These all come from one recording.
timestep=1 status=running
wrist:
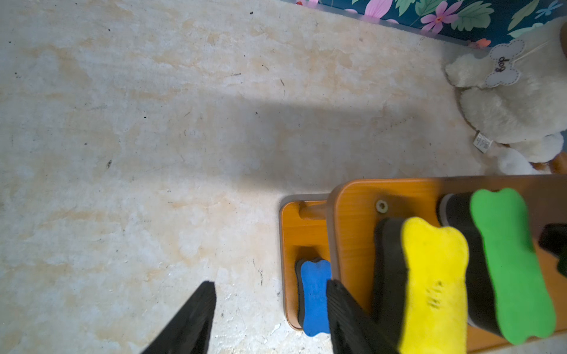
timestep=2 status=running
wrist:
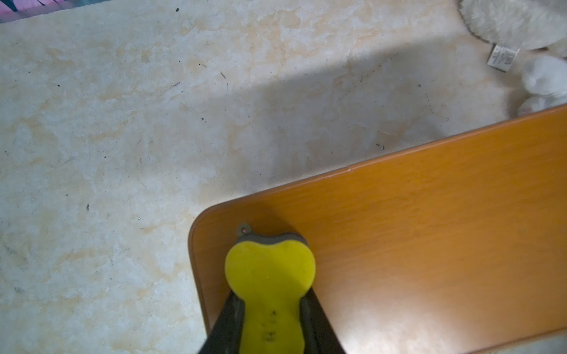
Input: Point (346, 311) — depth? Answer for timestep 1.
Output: Around 72 millimetres.
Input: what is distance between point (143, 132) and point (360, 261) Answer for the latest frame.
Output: Just about 288 millimetres.
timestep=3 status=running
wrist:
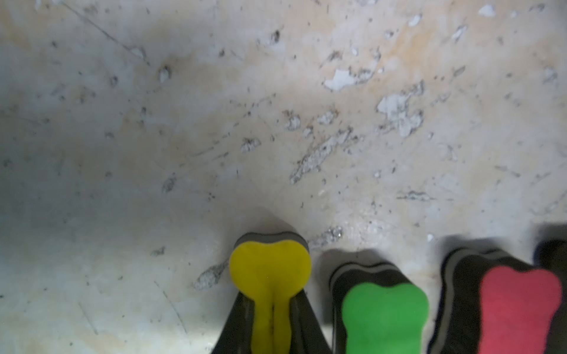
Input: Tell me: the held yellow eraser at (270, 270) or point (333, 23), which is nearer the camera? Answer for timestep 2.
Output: That would be the held yellow eraser at (270, 270).
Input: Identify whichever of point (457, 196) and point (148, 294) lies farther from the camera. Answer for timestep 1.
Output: The more distant is point (148, 294).
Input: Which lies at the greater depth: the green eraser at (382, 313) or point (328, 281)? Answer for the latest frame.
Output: It would be point (328, 281).
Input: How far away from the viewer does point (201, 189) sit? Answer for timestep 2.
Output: I'd estimate 252 millimetres.
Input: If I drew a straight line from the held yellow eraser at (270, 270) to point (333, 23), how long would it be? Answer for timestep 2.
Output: About 305 millimetres.
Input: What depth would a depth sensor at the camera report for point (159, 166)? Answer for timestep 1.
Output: The depth is 235 millimetres.
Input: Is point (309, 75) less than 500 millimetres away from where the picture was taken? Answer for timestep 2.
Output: Yes
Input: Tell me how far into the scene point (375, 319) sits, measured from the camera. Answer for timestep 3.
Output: It's about 86 millimetres away.
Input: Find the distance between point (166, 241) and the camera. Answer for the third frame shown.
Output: Looks like 105 millimetres.
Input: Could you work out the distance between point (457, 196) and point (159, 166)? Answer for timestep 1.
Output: They're about 274 millimetres apart.
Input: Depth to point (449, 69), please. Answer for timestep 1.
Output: Approximately 347 millimetres.
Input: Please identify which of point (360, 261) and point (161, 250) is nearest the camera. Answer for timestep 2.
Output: That's point (360, 261).
